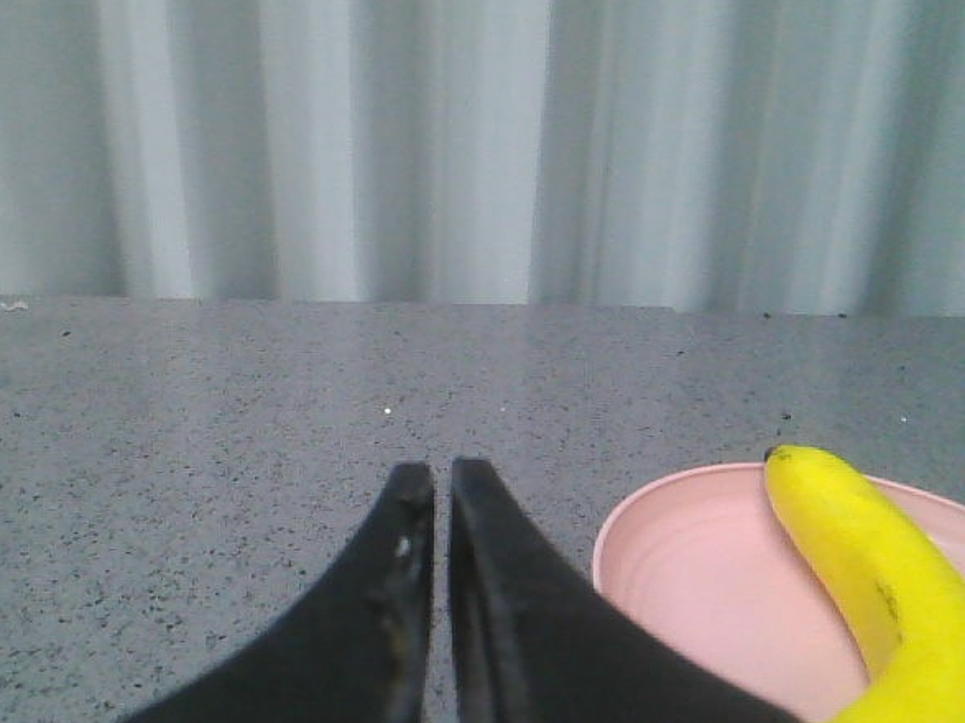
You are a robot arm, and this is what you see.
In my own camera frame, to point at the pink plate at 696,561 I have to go down.
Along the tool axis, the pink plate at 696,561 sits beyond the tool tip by 8.1 in.
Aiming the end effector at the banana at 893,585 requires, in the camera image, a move down.
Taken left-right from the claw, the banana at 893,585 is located 6.4 in to the right.
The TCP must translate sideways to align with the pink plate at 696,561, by 4.6 in to the right.
